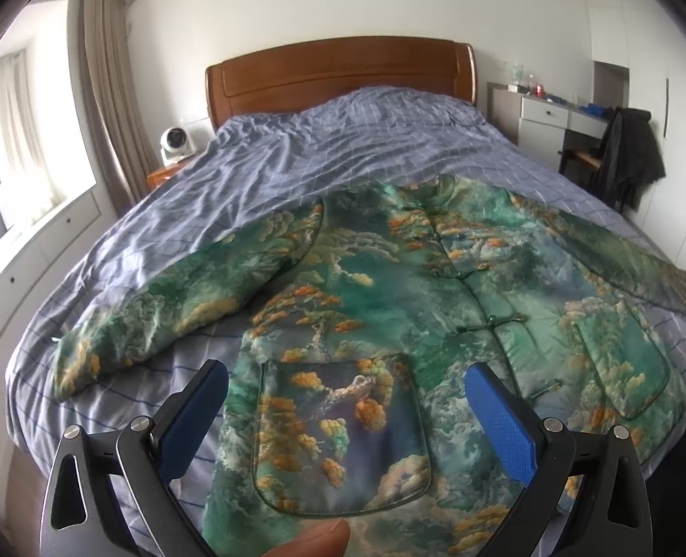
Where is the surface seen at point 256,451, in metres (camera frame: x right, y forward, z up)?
(-0.071, 0.192, -0.140)

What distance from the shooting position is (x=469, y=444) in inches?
7.32

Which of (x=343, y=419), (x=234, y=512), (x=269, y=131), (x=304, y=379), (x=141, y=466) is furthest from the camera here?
(x=269, y=131)

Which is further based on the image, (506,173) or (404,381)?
(506,173)

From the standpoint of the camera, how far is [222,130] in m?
1.35

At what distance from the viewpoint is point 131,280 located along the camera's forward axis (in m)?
0.44

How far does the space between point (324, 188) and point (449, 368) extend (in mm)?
490

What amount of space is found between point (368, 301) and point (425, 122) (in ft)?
4.28

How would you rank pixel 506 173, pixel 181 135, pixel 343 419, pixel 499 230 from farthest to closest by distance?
pixel 181 135
pixel 506 173
pixel 499 230
pixel 343 419

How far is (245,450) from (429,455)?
5.84 inches

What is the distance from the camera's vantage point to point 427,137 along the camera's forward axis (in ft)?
3.53

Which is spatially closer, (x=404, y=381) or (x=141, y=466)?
(x=141, y=466)

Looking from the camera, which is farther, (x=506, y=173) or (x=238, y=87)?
(x=238, y=87)

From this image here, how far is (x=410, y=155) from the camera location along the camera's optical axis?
858 mm

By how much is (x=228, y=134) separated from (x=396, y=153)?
38.20 inches

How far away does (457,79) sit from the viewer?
1468 mm

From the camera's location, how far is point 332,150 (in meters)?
0.98

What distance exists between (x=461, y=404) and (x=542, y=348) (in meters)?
0.11

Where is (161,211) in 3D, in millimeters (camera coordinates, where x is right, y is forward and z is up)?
(-498, 651, 186)

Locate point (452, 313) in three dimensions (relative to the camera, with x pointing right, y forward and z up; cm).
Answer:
(11.8, 29.0, -3.8)

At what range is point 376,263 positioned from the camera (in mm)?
384

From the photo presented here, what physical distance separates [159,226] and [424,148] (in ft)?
2.92

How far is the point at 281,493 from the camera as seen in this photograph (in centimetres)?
16.5
